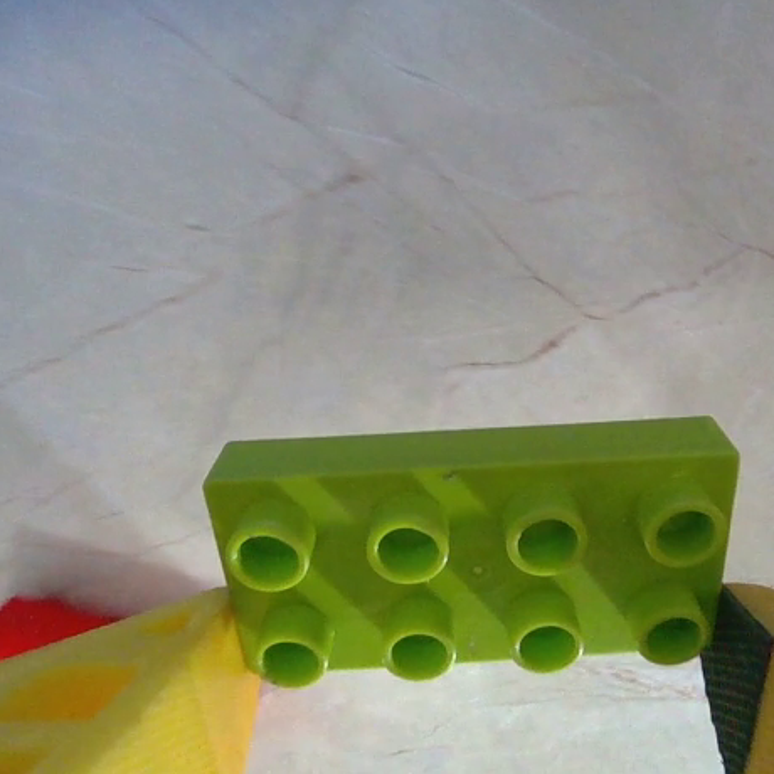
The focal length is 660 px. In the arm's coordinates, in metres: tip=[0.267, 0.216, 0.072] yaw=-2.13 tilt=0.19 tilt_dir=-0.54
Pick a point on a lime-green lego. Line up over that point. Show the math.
Lime-green lego: pixel (473, 544)
Where the gripper would land: (484, 625)
Offset right in the image ≈ -0.002 m
Offset up in the image ≈ 0.016 m
Image right, in the arm's axes = (cos(yaw), sin(yaw)) = (cos(-2.13), sin(-2.13)) = (-0.531, -0.848)
Image up, in the arm's axes = (-sin(yaw), cos(yaw)) = (0.848, -0.531)
Move = offset right · image right + offset up · image up = -0.002 · (-0.531, -0.848) + 0.016 · (0.848, -0.531) = (0.015, -0.007) m
Target = tip + move = (0.267, 0.216) + (0.015, -0.007) = (0.282, 0.209) m
Length of the move = √(0.015² + (-0.007)²) = 0.017 m
Lined up before moving (within 0.02 m)? 0.017 < 0.02, so yes
